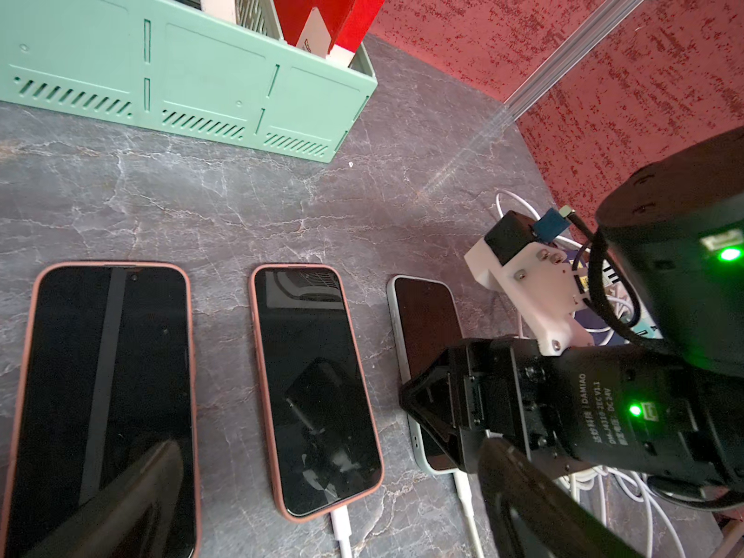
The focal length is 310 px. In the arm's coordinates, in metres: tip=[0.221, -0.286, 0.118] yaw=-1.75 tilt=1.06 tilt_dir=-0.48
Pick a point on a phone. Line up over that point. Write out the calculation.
Phone: at (325, 454)
Where the gripper would land: (238, 459)
Error right in the image ≈ 0.051 m
Error up in the image ≈ 0.002 m
Image right, in the arm's axes = (cos(yaw), sin(yaw)) = (cos(-1.75), sin(-1.75)) = (-0.178, -0.984)
Image up, in the arm's axes = (-sin(yaw), cos(yaw)) = (0.984, -0.178)
Move = error right × image right + error up × image up = 0.051 × (-0.178, -0.984) + 0.002 × (0.984, -0.178) = (-0.007, -0.051) m
Target = tip + move = (0.221, -0.286) + (-0.007, -0.051) = (0.214, -0.337) m
Length of the move = √((-0.007)² + (-0.051)²) = 0.051 m
Already lined up (within 0.02 m)? 0.051 ≥ 0.02, so no
